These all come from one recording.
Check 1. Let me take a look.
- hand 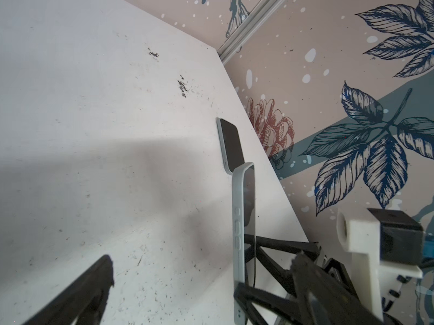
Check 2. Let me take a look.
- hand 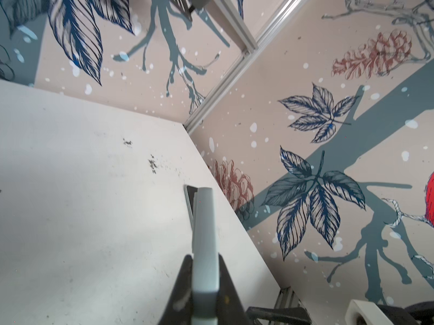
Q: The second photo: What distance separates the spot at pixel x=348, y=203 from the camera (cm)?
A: 58.1
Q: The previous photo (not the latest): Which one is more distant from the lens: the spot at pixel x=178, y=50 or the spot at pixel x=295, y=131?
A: spot at pixel x=295, y=131
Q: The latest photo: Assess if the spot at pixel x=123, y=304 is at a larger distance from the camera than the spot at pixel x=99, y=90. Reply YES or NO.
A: NO
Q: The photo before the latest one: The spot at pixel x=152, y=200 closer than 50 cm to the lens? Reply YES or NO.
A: YES
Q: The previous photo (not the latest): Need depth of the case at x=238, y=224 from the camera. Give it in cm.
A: 17.0
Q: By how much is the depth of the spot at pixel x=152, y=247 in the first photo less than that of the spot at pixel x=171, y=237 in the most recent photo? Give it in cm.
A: 19.1
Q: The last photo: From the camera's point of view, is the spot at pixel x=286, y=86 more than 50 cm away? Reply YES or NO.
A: YES
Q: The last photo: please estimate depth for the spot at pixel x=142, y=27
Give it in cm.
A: 45.3
